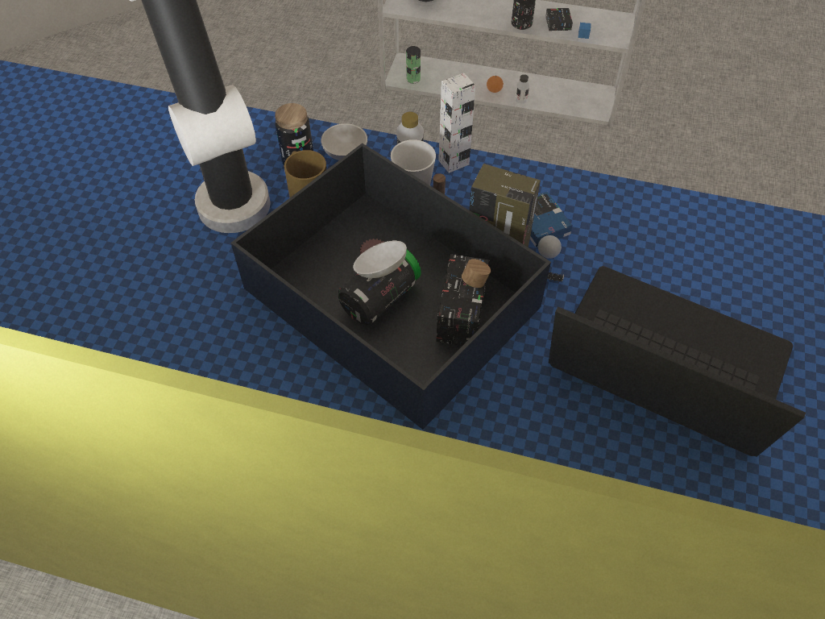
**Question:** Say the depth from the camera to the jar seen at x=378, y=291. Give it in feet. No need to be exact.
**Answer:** approx. 4 feet

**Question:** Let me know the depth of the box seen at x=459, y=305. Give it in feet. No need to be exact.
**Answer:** approx. 4 feet

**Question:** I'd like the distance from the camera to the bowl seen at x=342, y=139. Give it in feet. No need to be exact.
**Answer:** approx. 5 feet

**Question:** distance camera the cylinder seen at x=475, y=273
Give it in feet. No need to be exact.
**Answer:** approx. 4 feet

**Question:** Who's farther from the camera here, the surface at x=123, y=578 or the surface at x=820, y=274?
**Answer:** the surface at x=123, y=578

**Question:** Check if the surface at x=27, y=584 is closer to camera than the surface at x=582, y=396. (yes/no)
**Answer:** no

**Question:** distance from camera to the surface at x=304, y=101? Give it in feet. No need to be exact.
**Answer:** approx. 10 feet

